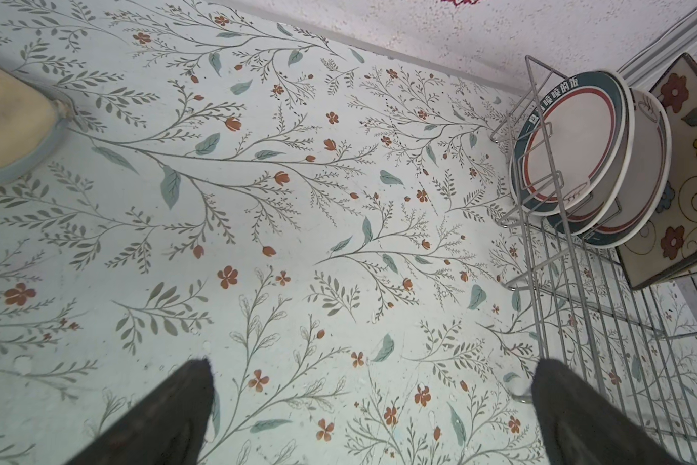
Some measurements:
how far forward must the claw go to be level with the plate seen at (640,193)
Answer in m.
Something like 0.283 m.
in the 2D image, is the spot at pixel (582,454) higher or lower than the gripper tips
In the 2D image, the spot at pixel (582,454) appears lower than the gripper tips.
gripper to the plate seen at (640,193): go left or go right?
Right!
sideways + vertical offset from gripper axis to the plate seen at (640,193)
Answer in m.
Go 0.316 m right and 0.099 m down.
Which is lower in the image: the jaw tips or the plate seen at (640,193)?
In the image, the jaw tips appear lower than the plate seen at (640,193).
